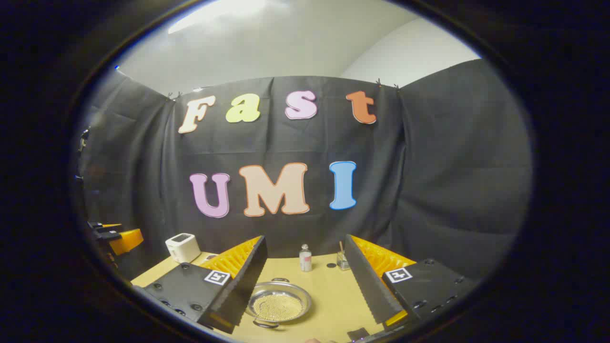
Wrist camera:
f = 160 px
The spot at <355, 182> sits ninety-nine centimetres from the camera.
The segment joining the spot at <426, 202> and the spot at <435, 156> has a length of thirty-five centimetres.
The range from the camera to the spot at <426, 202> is seventy-five centimetres.
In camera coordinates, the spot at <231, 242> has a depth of eighty-one centimetres.
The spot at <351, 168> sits ninety-seven centimetres from the camera.
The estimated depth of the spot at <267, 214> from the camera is eighty-five centimetres.
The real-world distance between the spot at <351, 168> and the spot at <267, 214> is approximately sixty-two centimetres.
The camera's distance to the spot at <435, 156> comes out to seventy-four centimetres.
